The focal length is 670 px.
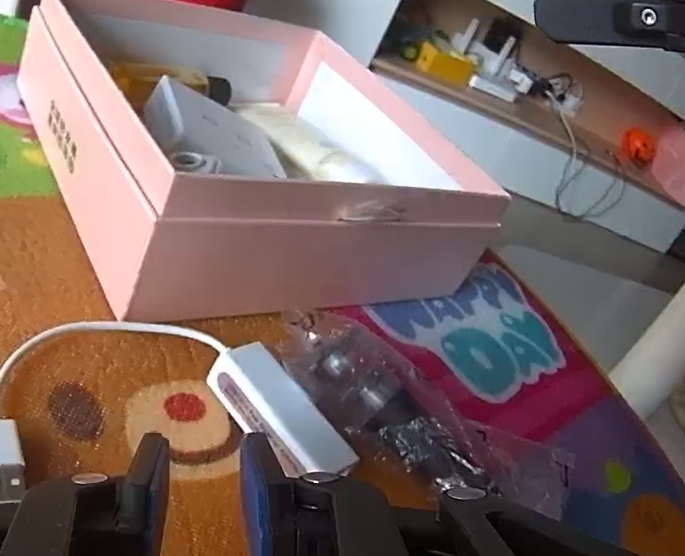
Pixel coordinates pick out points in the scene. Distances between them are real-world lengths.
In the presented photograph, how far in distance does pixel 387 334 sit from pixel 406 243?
0.045 metres

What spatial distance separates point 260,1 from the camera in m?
1.638

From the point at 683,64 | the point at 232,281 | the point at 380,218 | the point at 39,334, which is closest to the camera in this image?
the point at 39,334

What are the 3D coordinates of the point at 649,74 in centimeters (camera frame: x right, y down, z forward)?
(113.2, -70.9, 213.0)

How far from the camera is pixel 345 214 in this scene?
0.884ft

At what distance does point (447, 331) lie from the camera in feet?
1.140

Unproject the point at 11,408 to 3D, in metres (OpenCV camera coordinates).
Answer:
(-0.105, 0.042, 0.191)

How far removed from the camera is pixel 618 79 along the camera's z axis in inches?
94.83

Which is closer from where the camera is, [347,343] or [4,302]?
[4,302]

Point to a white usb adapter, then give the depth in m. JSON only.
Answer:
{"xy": [280, 413], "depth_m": 0.224}

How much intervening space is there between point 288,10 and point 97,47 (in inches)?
56.84

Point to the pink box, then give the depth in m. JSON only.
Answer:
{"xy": [289, 253], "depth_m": 0.264}

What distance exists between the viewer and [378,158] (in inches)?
16.14

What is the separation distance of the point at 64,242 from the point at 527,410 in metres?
0.236

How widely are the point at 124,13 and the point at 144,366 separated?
0.226 meters

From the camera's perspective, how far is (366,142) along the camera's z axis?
41.8 cm

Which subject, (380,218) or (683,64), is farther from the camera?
(683,64)

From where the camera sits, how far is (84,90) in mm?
264

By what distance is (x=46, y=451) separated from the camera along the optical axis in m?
0.186
